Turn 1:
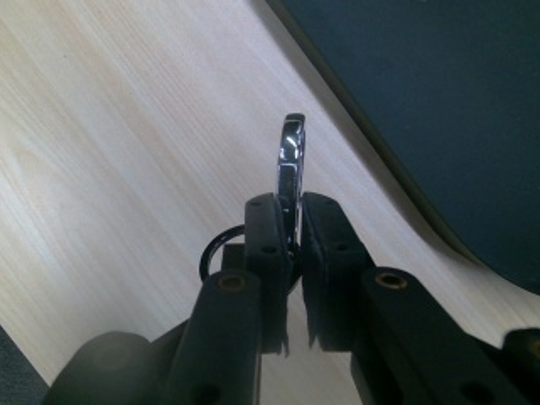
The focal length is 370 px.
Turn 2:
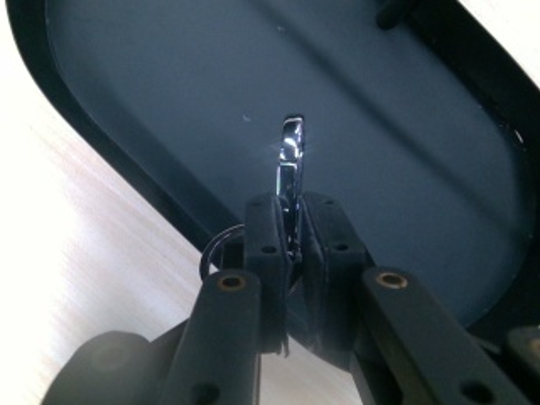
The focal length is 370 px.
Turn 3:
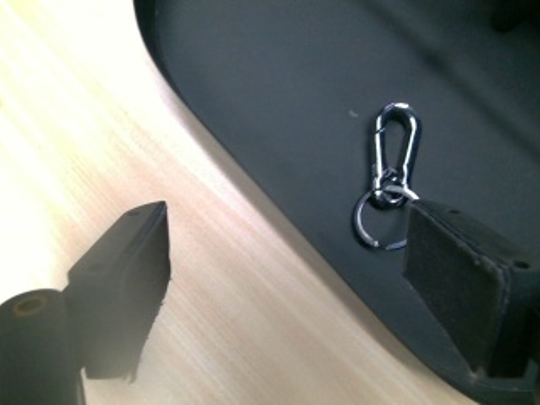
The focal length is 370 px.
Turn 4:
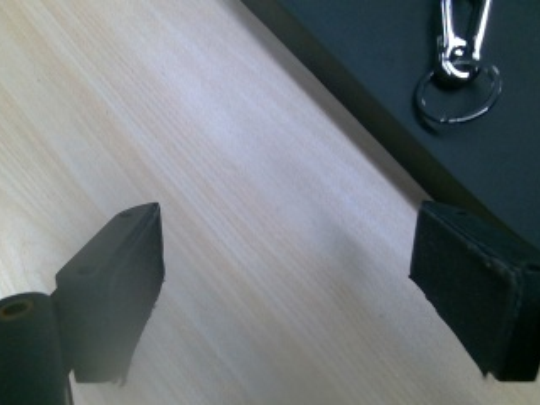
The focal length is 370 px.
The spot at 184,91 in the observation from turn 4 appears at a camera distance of 165 millimeters.
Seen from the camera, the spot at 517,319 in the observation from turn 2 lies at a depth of 190 millimeters.
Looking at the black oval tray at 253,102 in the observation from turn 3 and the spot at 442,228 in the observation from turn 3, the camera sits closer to the spot at 442,228 in the observation from turn 3.
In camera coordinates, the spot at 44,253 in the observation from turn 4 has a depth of 159 millimeters.
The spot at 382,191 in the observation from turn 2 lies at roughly 192 millimeters from the camera.
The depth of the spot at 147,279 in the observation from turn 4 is 87 millimeters.
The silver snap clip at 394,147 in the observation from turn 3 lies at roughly 177 millimeters from the camera.
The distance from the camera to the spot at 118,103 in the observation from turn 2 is 186 millimeters.
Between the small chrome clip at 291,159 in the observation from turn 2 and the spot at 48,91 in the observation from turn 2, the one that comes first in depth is the small chrome clip at 291,159 in the observation from turn 2.
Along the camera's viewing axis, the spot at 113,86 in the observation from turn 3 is 182 millimeters out.
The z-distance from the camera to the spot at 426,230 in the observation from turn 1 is 184 millimeters.
